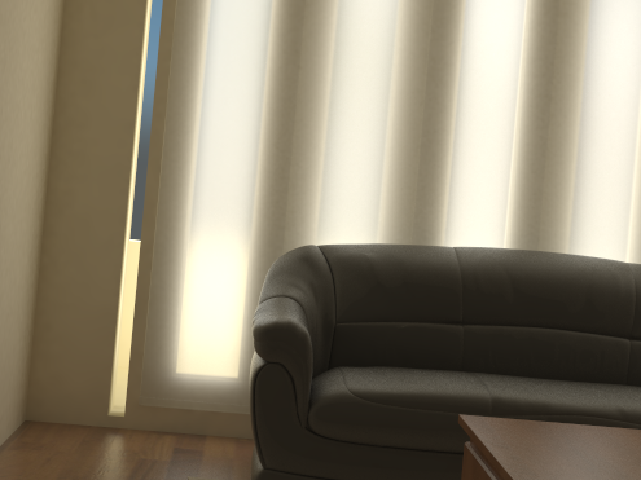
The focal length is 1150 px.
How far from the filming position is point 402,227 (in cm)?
498

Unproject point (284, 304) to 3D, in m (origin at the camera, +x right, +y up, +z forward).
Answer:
(-0.14, -0.24, 4.35)

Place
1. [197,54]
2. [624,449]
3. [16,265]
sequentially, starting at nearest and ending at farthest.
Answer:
[624,449], [16,265], [197,54]

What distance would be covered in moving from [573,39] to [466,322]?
1.36 meters

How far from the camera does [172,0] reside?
16.0 ft

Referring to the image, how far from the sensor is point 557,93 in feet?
16.3

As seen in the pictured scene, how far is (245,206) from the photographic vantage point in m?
4.94

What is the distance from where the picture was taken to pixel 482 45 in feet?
16.2

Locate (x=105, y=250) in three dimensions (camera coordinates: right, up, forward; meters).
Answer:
(-0.92, -0.04, 4.93)

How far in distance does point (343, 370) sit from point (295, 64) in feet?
4.65

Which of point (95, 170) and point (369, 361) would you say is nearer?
point (369, 361)

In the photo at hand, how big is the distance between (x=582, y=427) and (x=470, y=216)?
5.59 ft

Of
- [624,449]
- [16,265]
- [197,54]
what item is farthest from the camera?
[197,54]

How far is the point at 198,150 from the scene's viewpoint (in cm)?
491

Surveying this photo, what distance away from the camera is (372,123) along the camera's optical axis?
495 centimetres

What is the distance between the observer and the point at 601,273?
4.68 meters

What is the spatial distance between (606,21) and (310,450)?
7.67 feet

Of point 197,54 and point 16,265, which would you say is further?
point 197,54

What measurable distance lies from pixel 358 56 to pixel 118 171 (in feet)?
3.76

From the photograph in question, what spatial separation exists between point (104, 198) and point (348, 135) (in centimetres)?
109

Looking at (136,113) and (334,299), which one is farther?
(136,113)

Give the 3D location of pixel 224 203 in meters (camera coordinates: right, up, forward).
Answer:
(-0.41, 0.16, 4.93)

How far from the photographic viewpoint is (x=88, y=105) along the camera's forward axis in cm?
489
